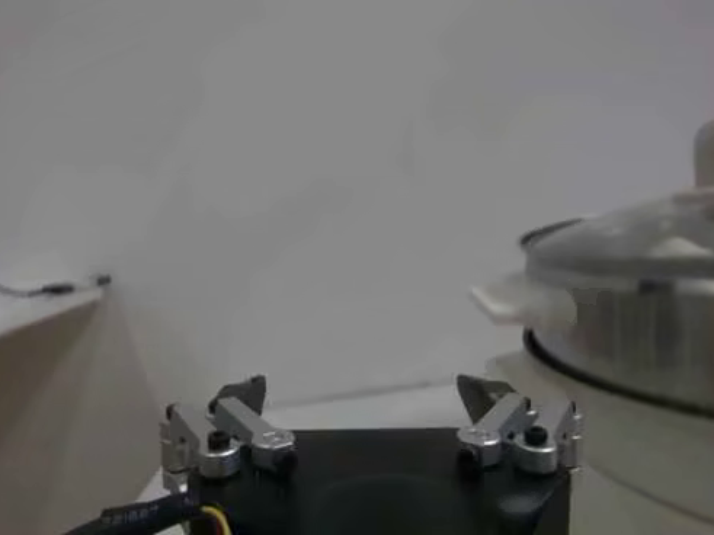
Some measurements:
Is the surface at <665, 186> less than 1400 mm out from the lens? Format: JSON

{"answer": true}

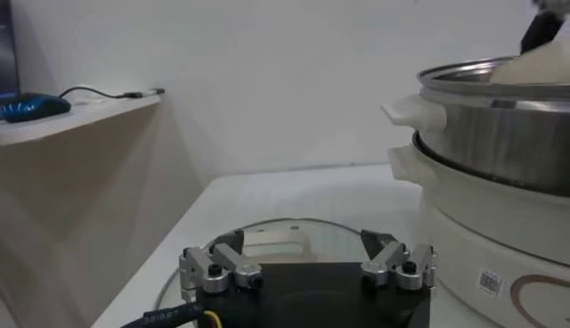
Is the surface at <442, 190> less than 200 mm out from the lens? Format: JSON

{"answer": false}

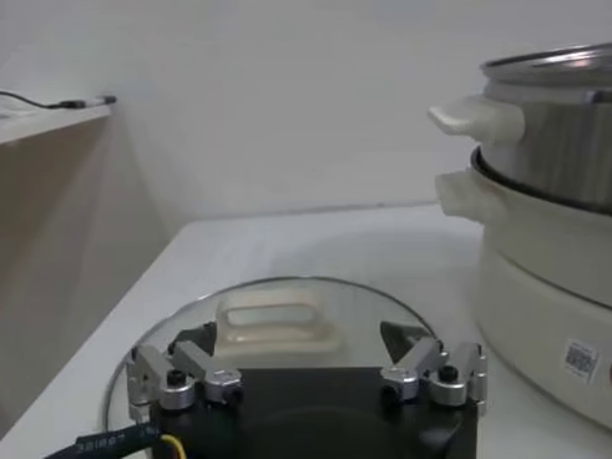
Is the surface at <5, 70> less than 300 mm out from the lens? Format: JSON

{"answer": false}

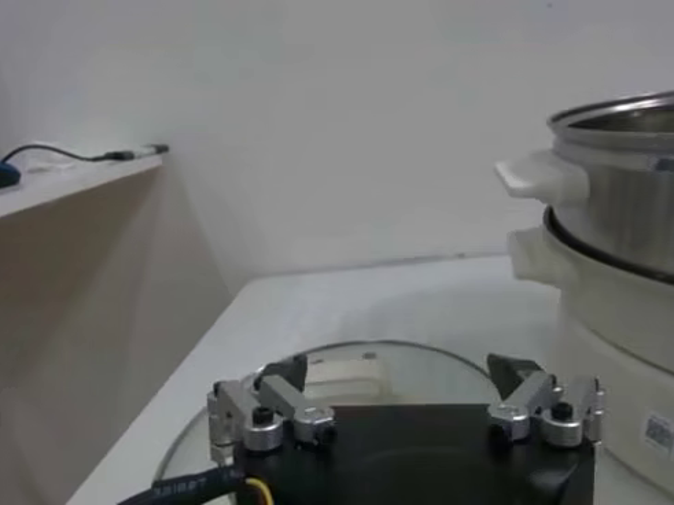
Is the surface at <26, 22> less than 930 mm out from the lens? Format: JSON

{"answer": true}

